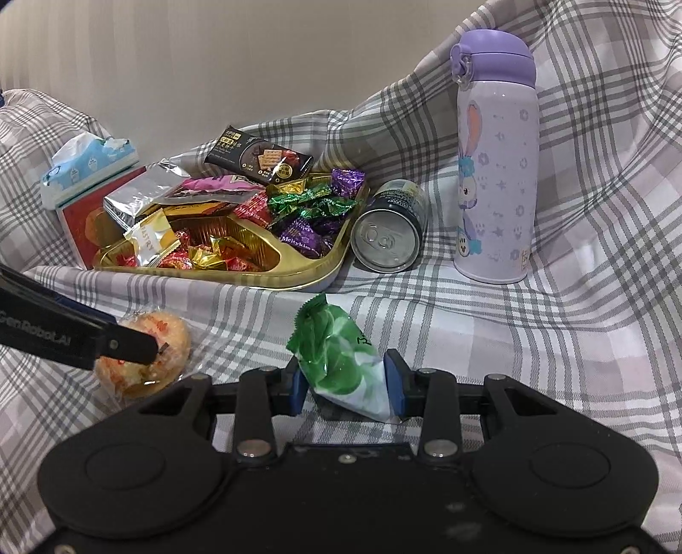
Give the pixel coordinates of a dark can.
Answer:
(390,230)
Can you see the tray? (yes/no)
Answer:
yes
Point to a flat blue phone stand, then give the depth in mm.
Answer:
I can't find the flat blue phone stand in this picture.
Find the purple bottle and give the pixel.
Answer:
(497,171)
